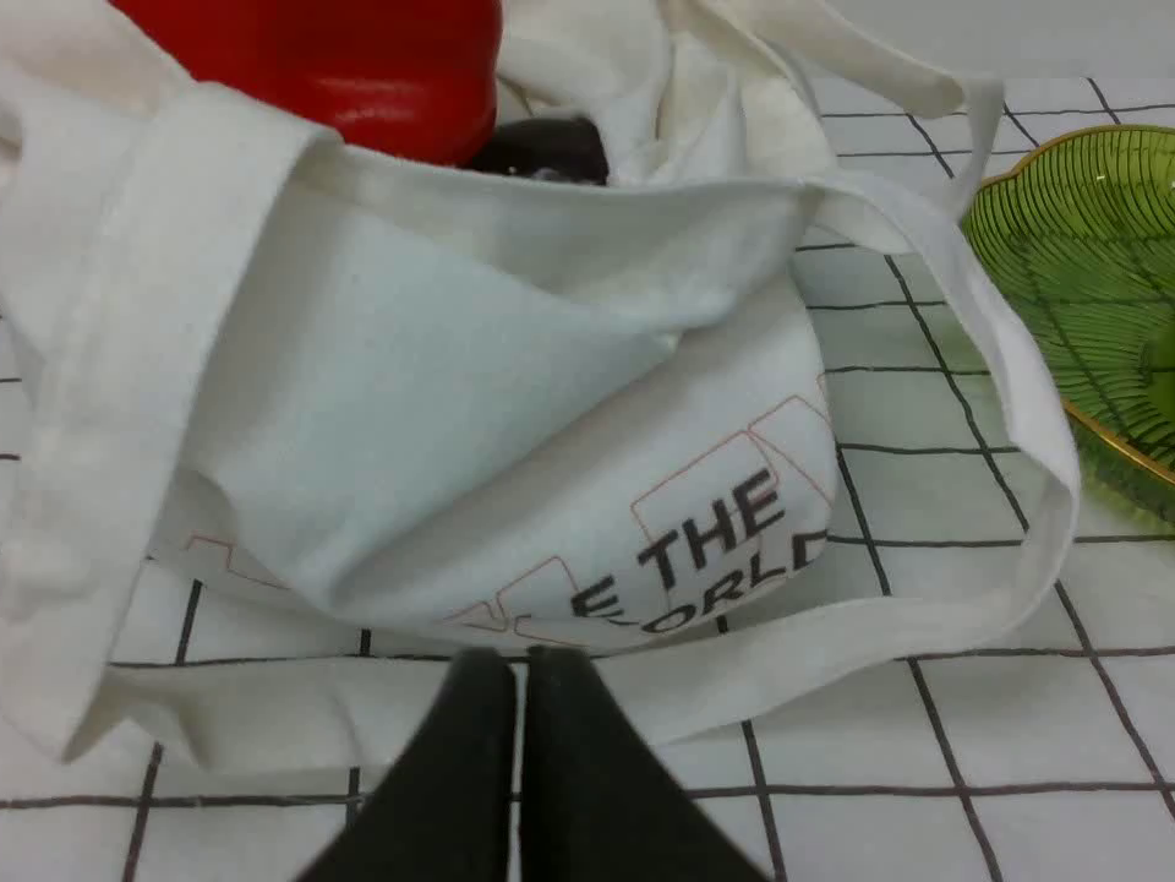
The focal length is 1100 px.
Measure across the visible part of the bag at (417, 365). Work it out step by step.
Real size ≈ 19.6 cm
Endpoints: (31, 391), (1020, 325)
Size in pixels = √((1020 - 31)² + (391 - 325)²) = 991 px
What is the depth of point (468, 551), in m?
0.211
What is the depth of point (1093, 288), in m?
0.411
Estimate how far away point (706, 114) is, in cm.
26.9
